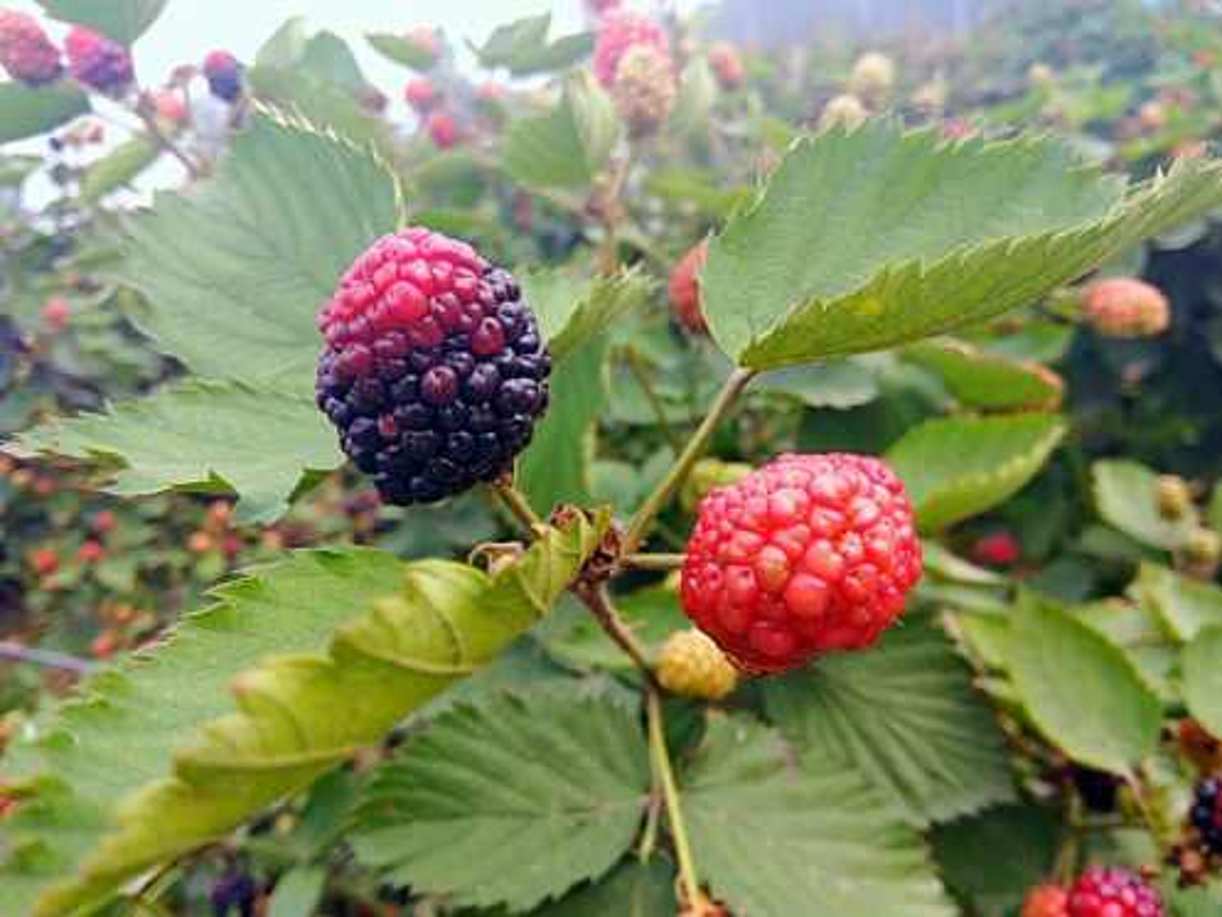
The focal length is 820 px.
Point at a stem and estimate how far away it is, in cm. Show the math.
Pixel: (672, 795)
Opposite edges: (650, 687), (692, 898)
Apparent size = sqrt((692 - 650)^2 + (898 - 687)^2) = 215 px
Physical size: about 2.5 cm
Depth = focal length * physical size / apparent size = 820 * 2.5 / 215 = 9.5 cm
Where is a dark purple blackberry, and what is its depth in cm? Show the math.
Pixel: (431, 367)
Opposite edges: (414, 229), (446, 497)
Apparent size = sqrt((446 - 414)^2 + (497 - 229)^2) = 270 px
Physical size: about 2.4 cm
Depth = focal length * physical size / apparent size = 820 * 2.4 / 270 = 7.3 cm
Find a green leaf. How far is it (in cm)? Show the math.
Pixel: (507, 802)
Opposite edges: (355, 844), (647, 763)
Apparent size = sqrt((647 - 355)^2 + (844 - 763)^2) = 303 px
Physical size: about 3.7 cm
Depth = focal length * physical size / apparent size = 820 * 3.7 / 303 = 10.0 cm
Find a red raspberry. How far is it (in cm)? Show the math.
Pixel: (800, 559)
Opposite edges: (692, 618), (908, 500)
Apparent size = sqrt((908 - 692)^2 + (618 - 500)^2) = 246 px
Physical size: about 2.1 cm
Depth = focal length * physical size / apparent size = 820 * 2.1 / 246 = 7.0 cm
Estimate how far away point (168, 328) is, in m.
0.097
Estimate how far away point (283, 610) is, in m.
0.068
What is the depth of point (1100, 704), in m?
0.104
